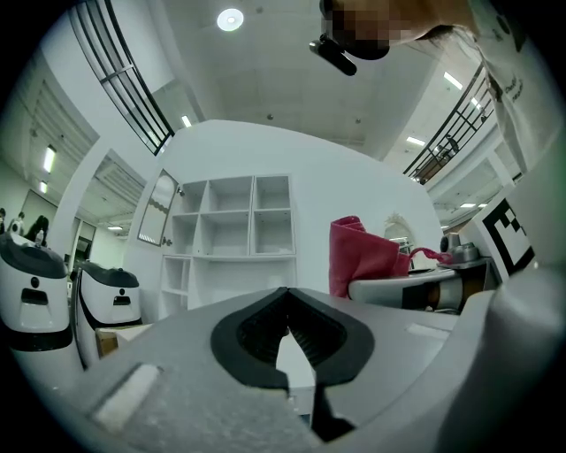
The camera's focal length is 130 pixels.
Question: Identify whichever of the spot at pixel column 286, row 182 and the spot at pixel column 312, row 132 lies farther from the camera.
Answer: Farther: the spot at pixel column 312, row 132

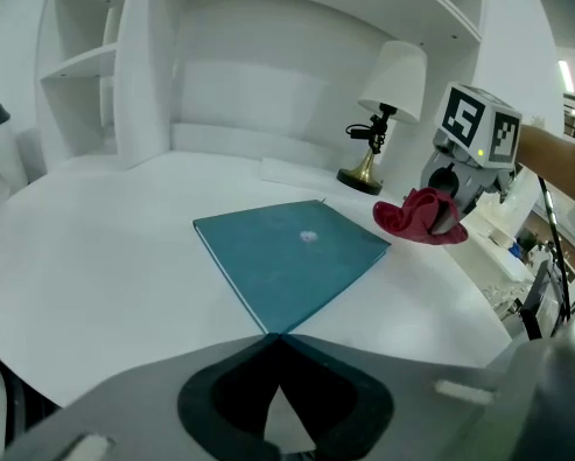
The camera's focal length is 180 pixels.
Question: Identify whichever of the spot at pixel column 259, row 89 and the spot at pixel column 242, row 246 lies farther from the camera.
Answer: Farther: the spot at pixel column 259, row 89

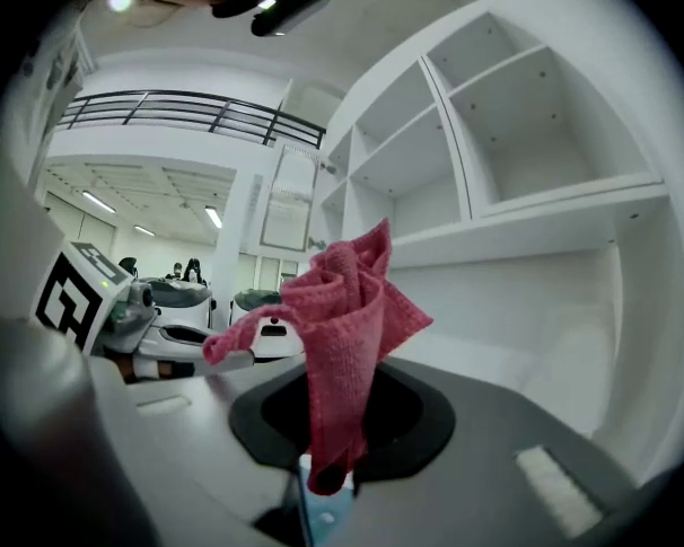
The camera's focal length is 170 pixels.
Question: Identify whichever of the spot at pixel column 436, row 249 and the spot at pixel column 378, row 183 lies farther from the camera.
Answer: Farther: the spot at pixel column 378, row 183

